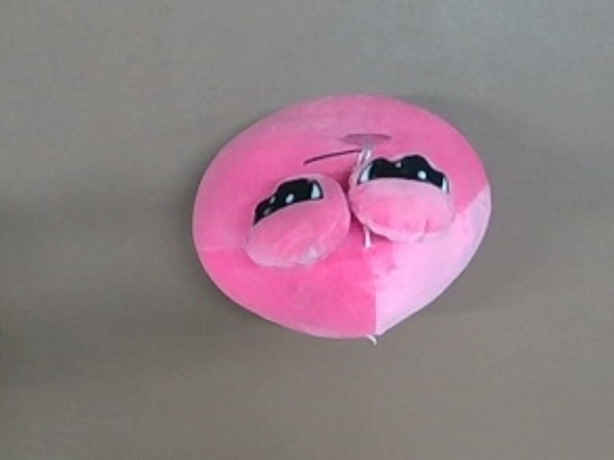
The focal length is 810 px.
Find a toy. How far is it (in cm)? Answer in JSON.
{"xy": [347, 233], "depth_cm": 44.1}
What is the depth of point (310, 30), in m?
0.576
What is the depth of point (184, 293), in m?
0.609
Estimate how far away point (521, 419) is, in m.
0.616
